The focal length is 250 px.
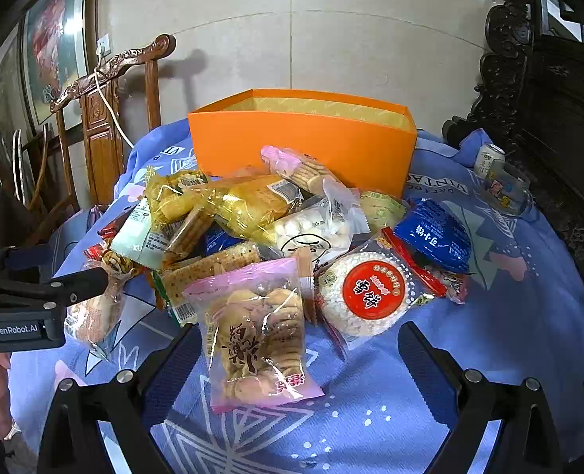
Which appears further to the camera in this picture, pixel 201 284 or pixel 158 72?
pixel 158 72

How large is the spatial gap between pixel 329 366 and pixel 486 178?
440mm

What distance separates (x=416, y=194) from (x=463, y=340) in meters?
0.248

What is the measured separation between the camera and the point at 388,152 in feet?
0.882

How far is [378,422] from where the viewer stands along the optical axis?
0.127 meters

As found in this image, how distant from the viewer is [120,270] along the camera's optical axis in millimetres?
215

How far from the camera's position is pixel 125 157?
1.946 feet

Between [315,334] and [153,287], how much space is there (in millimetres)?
157

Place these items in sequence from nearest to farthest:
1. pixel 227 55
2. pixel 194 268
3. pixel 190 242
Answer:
pixel 194 268 < pixel 190 242 < pixel 227 55

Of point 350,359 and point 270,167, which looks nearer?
point 350,359

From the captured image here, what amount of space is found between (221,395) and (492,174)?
506mm

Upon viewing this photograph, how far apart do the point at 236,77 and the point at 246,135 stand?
0.359 metres

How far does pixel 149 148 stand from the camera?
482 millimetres

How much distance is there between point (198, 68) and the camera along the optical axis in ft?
1.711

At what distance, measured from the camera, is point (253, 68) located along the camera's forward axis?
510 mm

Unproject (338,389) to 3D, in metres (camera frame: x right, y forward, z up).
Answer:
(0.033, 0.150, -0.110)

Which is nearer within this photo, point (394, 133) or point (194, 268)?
point (194, 268)

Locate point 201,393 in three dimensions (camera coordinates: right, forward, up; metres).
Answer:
(-0.071, 0.149, -0.117)

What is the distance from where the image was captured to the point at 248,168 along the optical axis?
0.304 metres

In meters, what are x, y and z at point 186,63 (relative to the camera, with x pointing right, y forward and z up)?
(-0.298, 0.511, 0.493)

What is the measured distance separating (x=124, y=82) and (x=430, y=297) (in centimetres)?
95.8

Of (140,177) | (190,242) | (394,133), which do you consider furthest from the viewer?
(140,177)

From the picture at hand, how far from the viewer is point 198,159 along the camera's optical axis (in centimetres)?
38.0
